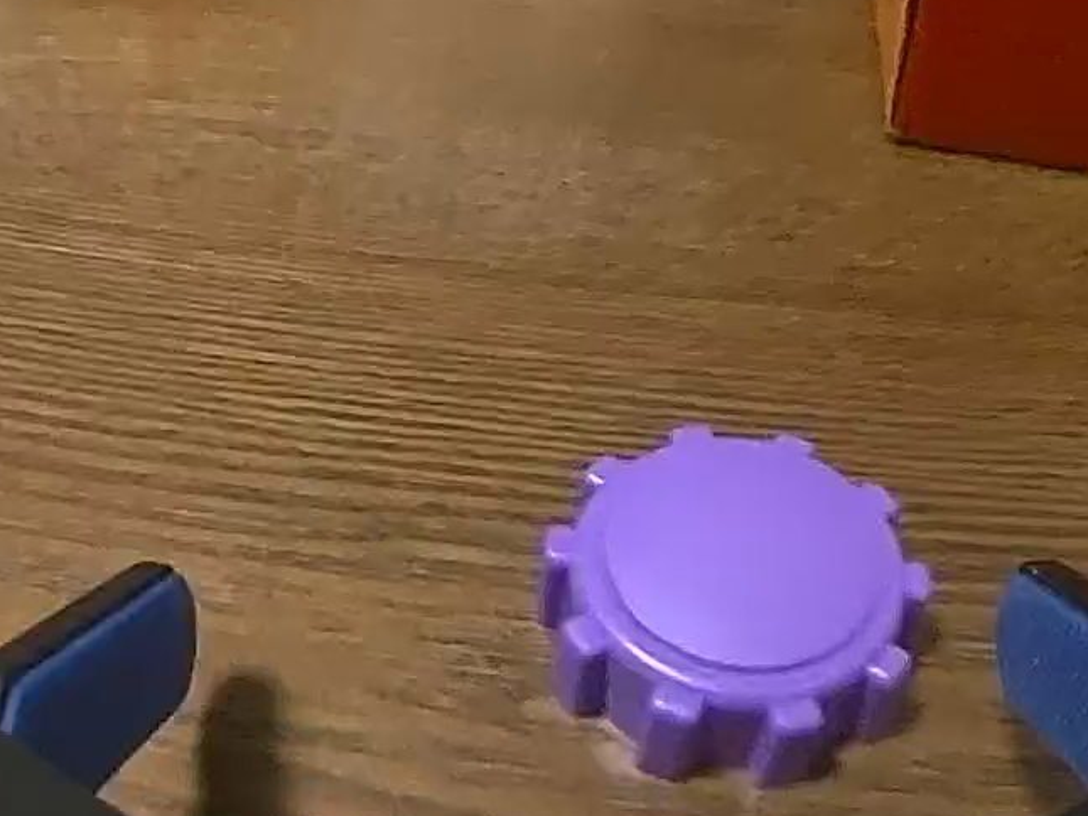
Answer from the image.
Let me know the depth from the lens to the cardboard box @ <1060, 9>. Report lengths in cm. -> 25.5
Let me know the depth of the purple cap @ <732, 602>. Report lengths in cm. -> 16.1
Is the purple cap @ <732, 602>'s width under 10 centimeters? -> Yes
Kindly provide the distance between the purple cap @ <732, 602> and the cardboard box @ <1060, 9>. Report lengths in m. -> 0.159
